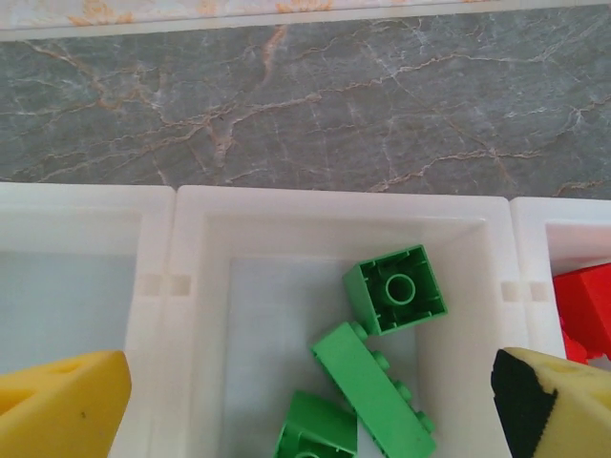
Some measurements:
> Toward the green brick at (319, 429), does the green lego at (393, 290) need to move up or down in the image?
Down
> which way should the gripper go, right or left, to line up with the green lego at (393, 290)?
Right
